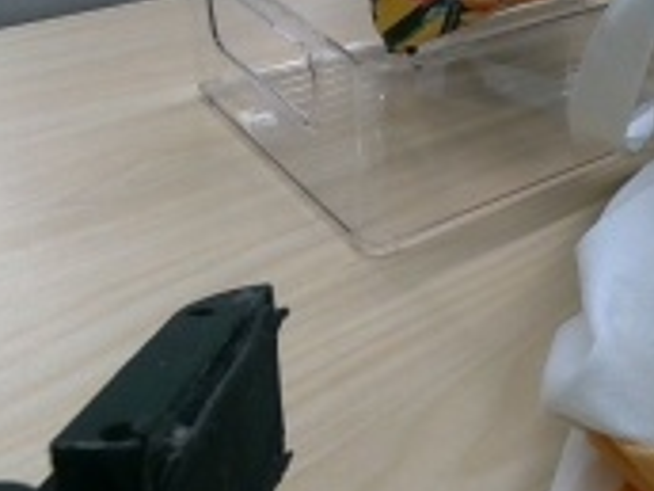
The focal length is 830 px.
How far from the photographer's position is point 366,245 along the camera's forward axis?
0.317 m

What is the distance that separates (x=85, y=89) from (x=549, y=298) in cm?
24.3

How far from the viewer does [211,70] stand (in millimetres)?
410

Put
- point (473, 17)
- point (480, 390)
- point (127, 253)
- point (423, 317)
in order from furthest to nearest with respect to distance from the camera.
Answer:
point (473, 17) → point (127, 253) → point (423, 317) → point (480, 390)

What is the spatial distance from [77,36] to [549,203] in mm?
264

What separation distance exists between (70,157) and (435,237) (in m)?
0.156

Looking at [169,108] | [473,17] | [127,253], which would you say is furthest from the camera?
[169,108]

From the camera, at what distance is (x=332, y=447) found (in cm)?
24.5

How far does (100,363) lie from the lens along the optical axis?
0.900 feet

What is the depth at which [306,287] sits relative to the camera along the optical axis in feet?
0.985

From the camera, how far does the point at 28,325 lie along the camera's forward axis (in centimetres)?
28.9

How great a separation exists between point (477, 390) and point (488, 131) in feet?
0.530

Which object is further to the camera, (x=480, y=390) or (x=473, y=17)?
(x=473, y=17)

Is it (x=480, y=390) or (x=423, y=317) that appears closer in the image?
(x=480, y=390)

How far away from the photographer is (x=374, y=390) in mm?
262

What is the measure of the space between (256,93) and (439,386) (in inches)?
7.49

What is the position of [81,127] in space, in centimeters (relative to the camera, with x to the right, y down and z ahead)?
(-10.4, -5.1, 38.7)

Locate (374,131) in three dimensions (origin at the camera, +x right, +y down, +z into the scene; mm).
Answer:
(17, -39, 286)

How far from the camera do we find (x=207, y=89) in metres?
0.409

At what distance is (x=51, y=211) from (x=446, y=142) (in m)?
0.165

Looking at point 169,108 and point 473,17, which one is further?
point 169,108

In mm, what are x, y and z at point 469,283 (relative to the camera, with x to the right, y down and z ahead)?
(53, 14, 301)

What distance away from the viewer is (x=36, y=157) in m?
0.367
